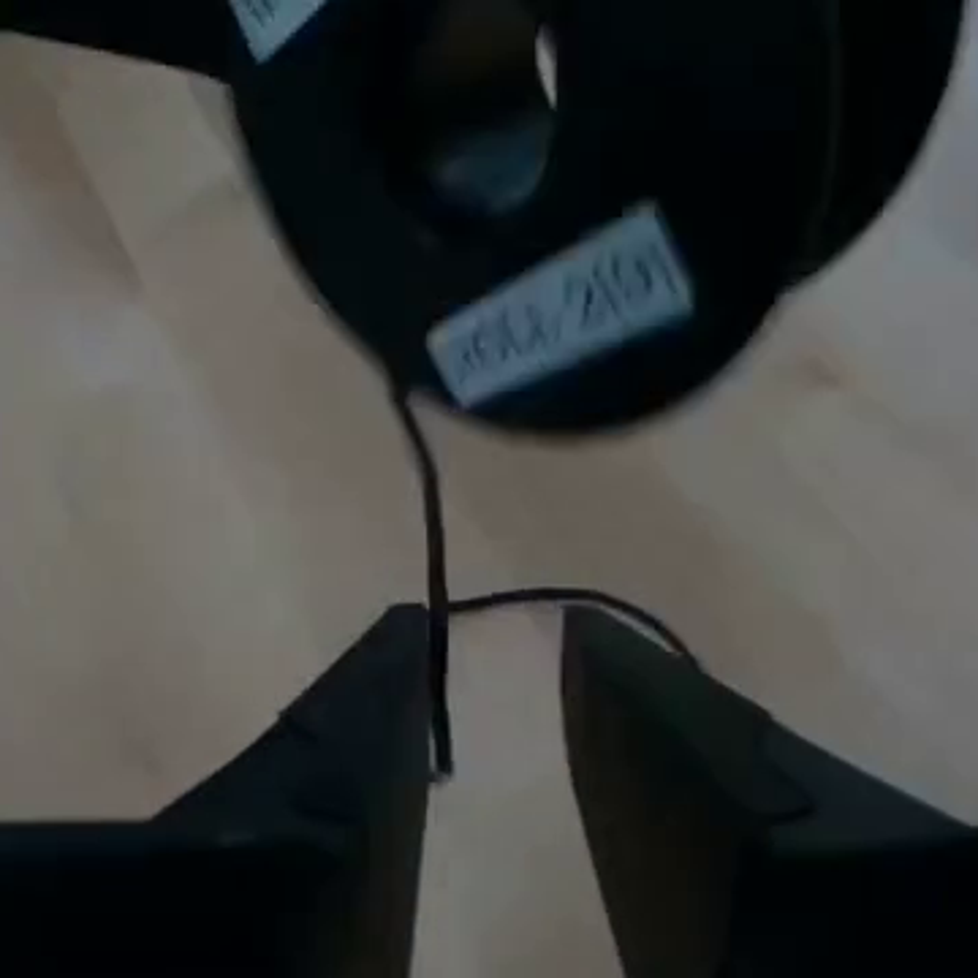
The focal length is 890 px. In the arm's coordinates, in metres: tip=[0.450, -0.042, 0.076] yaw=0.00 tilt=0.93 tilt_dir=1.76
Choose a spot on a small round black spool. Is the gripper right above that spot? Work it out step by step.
Small round black spool: at (745, 110)
Going straight down, the gripper lands at: (559, 779)
Offset right in the image ≈ 0.029 m
Offset up in the image ≈ 0.018 m
Image right, in the arm's axes = (cos(yaw), sin(yaw)) = (cos(0.00), sin(0.00)) = (1.000, 0.000)
Image up, in the arm's axes = (-sin(yaw), cos(yaw)) = (0.000, 1.000)
Move = offset right * image right + offset up * image up = 0.029 * (1.000, 0.000) + 0.018 * (0.000, 1.000) = (0.029, 0.018) m
Goal = tip + move = (0.450, -0.042) + (0.029, 0.018) = (0.479, -0.024) m
Distance to move = sqrt(0.029^2 + 0.018^2) = 0.034 m
Lined up (within 0.02 m)? 0.034 >= 0.02, so no
